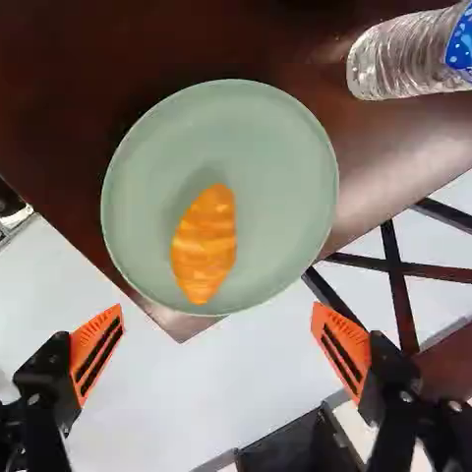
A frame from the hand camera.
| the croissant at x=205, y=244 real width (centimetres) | 6.5 |
